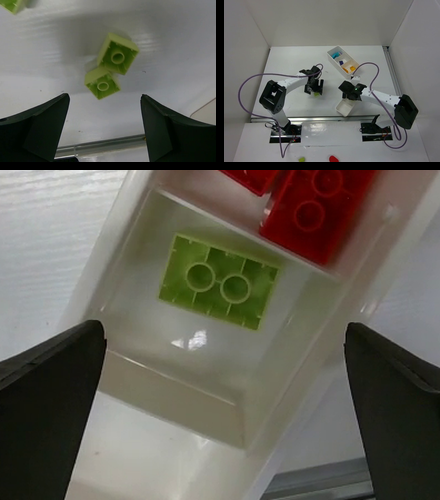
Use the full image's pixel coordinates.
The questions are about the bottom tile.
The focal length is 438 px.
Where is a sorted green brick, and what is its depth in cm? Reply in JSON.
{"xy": [220, 281], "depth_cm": 19.1}
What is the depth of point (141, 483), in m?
0.237
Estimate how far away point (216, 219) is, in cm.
16.5
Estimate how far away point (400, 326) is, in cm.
22.5
